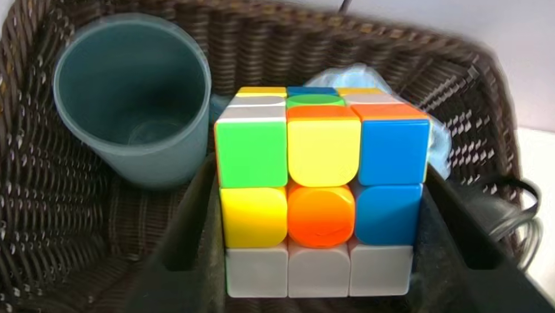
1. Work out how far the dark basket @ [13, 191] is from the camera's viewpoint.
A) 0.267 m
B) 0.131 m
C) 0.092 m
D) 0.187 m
D
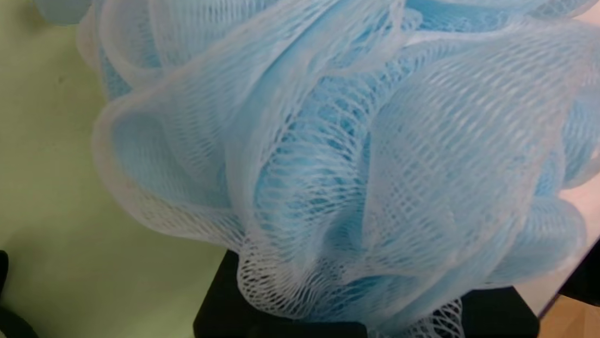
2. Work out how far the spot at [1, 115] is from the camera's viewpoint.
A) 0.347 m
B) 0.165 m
B
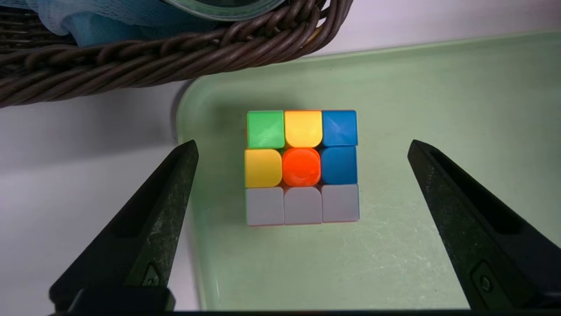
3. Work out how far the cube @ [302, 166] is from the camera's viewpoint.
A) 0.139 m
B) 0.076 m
A
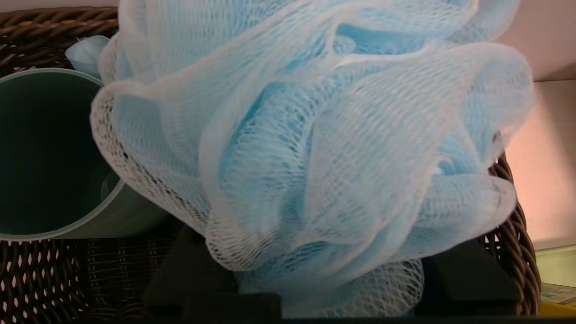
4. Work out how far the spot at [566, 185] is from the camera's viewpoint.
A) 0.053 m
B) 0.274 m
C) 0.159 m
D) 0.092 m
B
